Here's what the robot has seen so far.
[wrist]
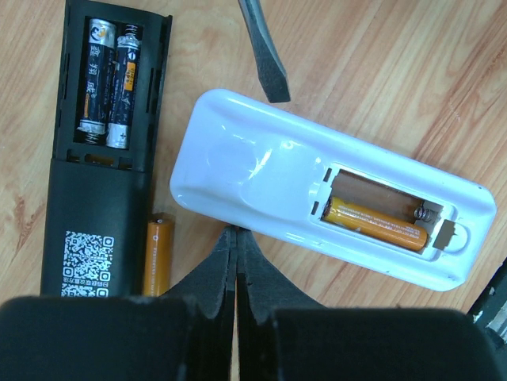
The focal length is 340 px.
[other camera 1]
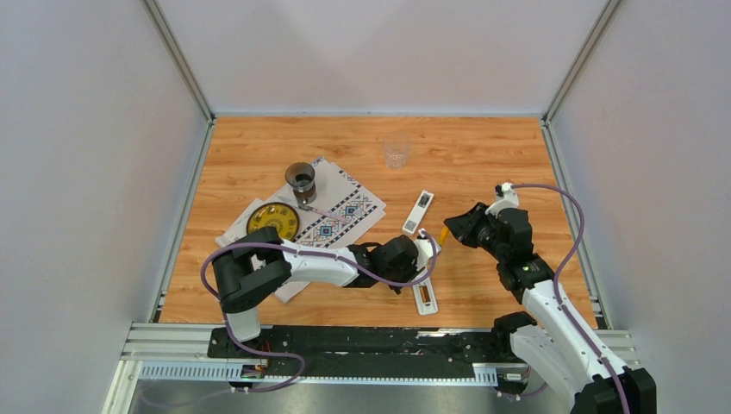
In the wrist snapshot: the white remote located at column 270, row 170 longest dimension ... 12.8 cm
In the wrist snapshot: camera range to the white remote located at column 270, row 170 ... 12.9 cm
